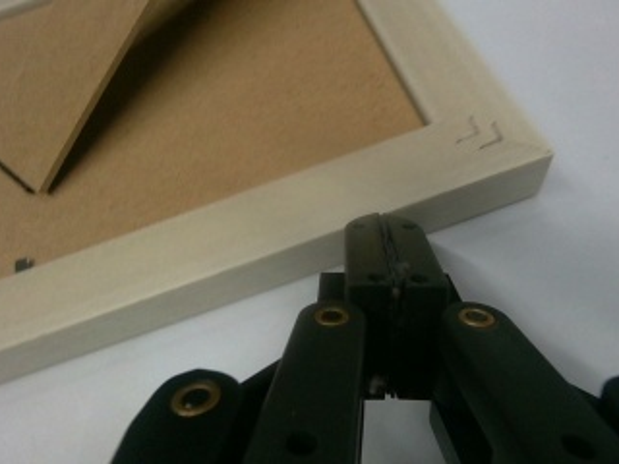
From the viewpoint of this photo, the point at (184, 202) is 15.2 cm away.
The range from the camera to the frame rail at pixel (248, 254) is 10.8 cm.
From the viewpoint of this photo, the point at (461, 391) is 6.3 cm away.
